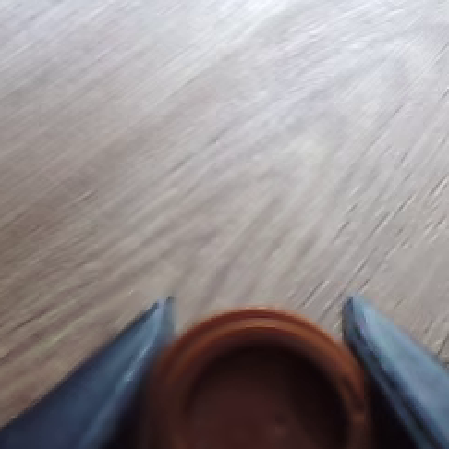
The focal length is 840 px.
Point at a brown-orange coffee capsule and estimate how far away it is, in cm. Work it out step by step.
Position in the image: (259, 446)
Opposite edges: (146, 429), (368, 429)
Span in pixels = 368 − 146 = 222 px
True span ≈ 2.4 cm
Distance from the camera = focal length × true span ÷ span in pixels = 840 × 2.4 ÷ 222 = 9.1 cm
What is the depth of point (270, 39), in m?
0.328
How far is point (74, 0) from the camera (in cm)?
34.8
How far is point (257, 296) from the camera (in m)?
0.255
